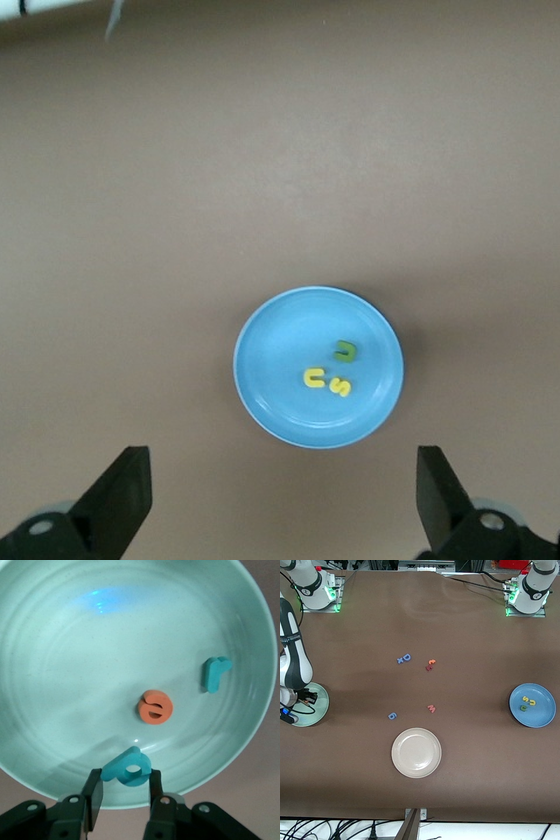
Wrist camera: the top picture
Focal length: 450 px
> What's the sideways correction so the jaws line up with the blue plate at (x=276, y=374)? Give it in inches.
Left: 1.4 inches
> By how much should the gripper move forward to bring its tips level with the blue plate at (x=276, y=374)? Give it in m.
~0.380 meters
